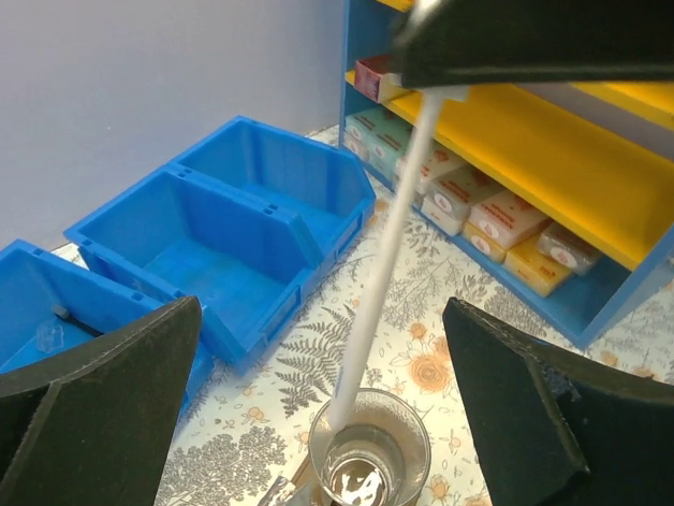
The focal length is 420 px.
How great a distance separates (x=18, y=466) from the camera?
0.06 meters

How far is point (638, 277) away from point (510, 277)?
162mm

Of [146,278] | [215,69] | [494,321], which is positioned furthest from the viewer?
[215,69]

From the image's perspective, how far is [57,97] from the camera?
510 millimetres

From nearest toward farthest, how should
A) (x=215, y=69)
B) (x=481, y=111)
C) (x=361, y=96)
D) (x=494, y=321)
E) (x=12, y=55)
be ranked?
(x=494, y=321) → (x=12, y=55) → (x=481, y=111) → (x=215, y=69) → (x=361, y=96)

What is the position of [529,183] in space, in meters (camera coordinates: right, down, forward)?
(0.219, -0.079, 0.482)

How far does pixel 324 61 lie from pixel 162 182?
1.356ft

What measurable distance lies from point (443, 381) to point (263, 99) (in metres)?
0.55

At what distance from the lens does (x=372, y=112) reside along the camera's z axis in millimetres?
734

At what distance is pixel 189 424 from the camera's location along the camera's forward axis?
0.42 metres

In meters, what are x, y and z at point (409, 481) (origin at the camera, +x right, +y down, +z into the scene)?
(0.050, 0.158, 0.288)

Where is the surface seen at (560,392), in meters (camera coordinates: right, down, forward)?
(0.041, 0.026, 0.078)

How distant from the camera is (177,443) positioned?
406 millimetres

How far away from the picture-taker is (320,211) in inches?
25.57

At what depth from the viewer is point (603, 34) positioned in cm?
10.8

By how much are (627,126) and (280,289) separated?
507 mm

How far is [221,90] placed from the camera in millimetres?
665

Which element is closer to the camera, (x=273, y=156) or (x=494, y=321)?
(x=494, y=321)

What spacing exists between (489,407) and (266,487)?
0.34 metres

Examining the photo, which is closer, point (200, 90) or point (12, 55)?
point (12, 55)

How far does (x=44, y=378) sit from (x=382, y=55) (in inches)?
25.02

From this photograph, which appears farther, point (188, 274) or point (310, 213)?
point (310, 213)

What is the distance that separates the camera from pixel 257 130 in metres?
0.62
